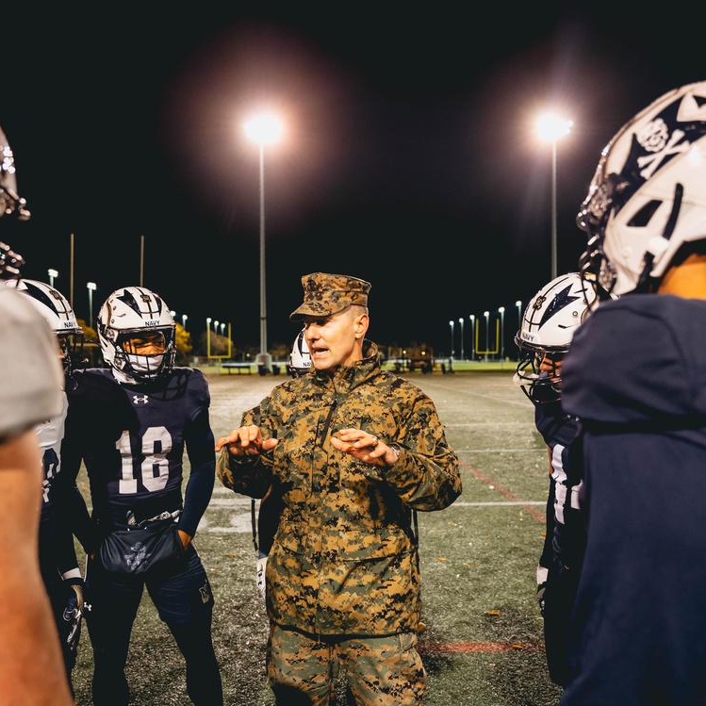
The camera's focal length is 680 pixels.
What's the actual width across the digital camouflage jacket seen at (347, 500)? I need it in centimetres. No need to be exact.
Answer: I'd put it at 56 cm.
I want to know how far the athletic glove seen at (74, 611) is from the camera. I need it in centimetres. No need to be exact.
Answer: Its depth is about 178 cm.
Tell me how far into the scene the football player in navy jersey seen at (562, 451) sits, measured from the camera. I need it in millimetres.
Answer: It's roughly 1860 mm from the lens.
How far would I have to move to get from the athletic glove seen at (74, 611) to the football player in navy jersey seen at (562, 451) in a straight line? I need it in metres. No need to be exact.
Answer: It's about 1.37 m.
